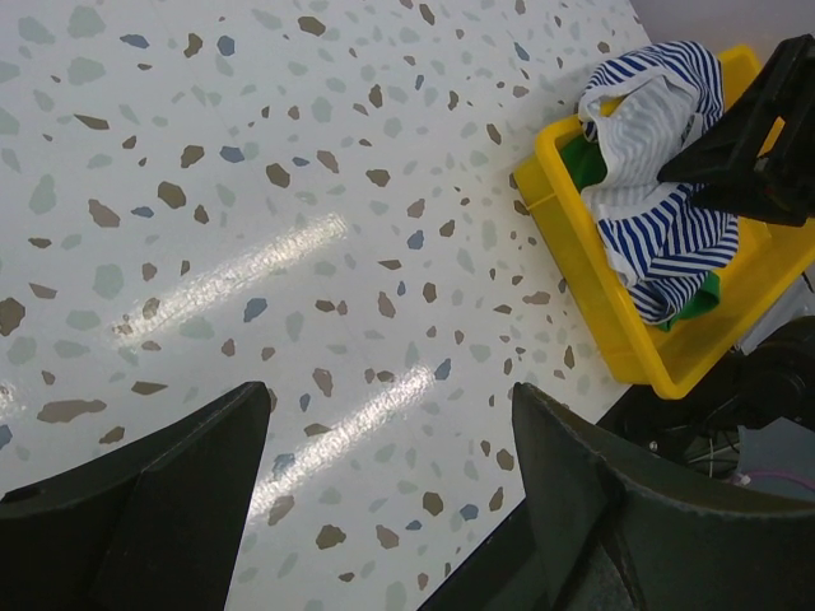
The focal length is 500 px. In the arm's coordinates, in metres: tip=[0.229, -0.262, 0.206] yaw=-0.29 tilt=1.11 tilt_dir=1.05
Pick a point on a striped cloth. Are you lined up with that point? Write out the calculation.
Striped cloth: at (664, 245)
Where the gripper would land if lowered straight down: (272, 405)
Offset right in the image ~ 0.320 m
Offset up in the image ~ 0.141 m
Image right, in the arm's axes = (cos(yaw), sin(yaw)) = (cos(-0.29), sin(-0.29)) = (0.958, -0.286)
Image up, in the arm's axes = (-sin(yaw), cos(yaw)) = (0.286, 0.958)
Move = offset right * image right + offset up * image up = 0.320 * (0.958, -0.286) + 0.141 * (0.286, 0.958) = (0.347, 0.044) m
Target = tip + move = (0.229, -0.262) + (0.347, 0.044) = (0.576, -0.218) m
Distance to move = sqrt(0.347**2 + 0.044**2) = 0.350 m
Lined up (within 0.02 m)? 0.350 >= 0.02, so no
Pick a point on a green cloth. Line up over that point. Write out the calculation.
Green cloth: at (581, 155)
Where the gripper would land if lowered straight down: (272, 405)
Offset right in the image ~ 0.238 m
Offset up in the image ~ 0.213 m
Image right, in the arm's axes = (cos(yaw), sin(yaw)) = (cos(-0.29), sin(-0.29)) = (0.958, -0.286)
Image up, in the arm's axes = (-sin(yaw), cos(yaw)) = (0.286, 0.958)
Move = offset right * image right + offset up * image up = 0.238 * (0.958, -0.286) + 0.213 * (0.286, 0.958) = (0.289, 0.136) m
Target = tip + move = (0.229, -0.262) + (0.289, 0.136) = (0.518, -0.126) m
Distance to move = sqrt(0.289**2 + 0.136**2) = 0.319 m
Lined up before the move (within 0.02 m)? 0.319 >= 0.02, so no
